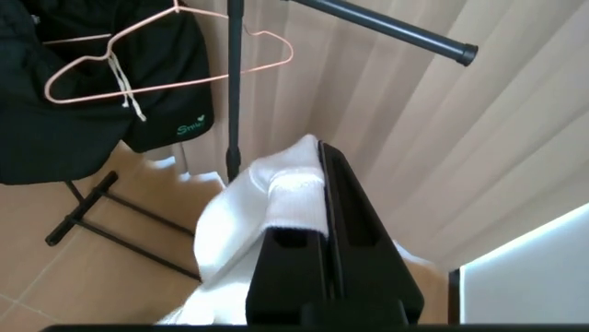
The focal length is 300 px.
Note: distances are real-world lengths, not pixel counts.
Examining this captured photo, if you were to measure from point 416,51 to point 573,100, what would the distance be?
36.8 cm

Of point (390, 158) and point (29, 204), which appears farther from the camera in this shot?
point (29, 204)

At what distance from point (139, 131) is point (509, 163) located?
104.0 centimetres

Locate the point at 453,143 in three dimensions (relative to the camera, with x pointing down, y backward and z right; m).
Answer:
(-0.070, -0.890, 0.486)

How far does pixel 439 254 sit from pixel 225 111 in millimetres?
1098

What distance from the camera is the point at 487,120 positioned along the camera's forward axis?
0.796m

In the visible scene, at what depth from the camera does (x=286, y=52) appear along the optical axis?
2.821 ft

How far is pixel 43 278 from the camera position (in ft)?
3.789

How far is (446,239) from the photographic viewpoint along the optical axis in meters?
1.227

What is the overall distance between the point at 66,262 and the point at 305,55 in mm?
1224

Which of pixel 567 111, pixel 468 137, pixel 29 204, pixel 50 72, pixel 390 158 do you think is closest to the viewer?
pixel 50 72

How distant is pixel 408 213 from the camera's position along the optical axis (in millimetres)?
1211

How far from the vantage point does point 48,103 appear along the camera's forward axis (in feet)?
1.887

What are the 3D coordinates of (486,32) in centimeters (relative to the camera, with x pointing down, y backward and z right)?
(-28.8, -63.5, 42.0)

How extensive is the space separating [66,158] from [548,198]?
1.339m

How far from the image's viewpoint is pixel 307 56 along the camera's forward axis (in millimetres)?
867

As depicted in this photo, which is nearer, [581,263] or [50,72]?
[50,72]

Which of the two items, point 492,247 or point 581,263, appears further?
point 492,247

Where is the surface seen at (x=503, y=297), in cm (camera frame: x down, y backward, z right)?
(44.6, -101.4, 73.2)

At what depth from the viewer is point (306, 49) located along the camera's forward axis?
0.851 m

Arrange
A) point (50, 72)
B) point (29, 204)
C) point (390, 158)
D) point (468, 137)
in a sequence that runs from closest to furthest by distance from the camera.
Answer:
point (50, 72), point (468, 137), point (390, 158), point (29, 204)

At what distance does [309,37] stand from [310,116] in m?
0.285

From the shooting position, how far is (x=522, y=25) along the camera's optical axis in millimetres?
596
